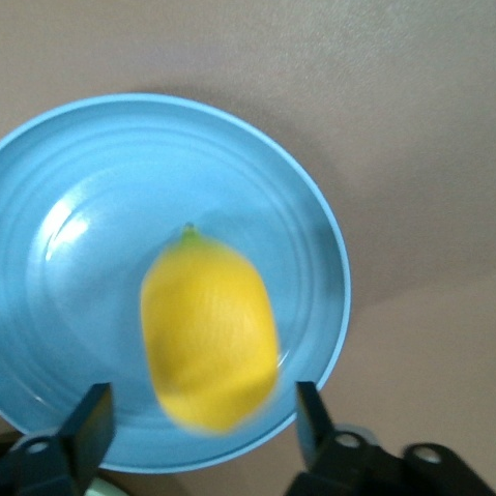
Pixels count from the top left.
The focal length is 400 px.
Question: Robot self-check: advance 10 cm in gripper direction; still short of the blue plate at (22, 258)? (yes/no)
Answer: no

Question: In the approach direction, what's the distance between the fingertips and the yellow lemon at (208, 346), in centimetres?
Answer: roughly 2 cm

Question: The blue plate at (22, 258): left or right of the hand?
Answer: left

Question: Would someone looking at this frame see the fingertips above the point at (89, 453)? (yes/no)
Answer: yes

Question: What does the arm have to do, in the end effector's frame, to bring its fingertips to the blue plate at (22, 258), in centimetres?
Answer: 10 cm to the left, then 5 cm up, then 6 cm forward

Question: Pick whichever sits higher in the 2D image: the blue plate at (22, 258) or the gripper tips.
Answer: the blue plate at (22, 258)

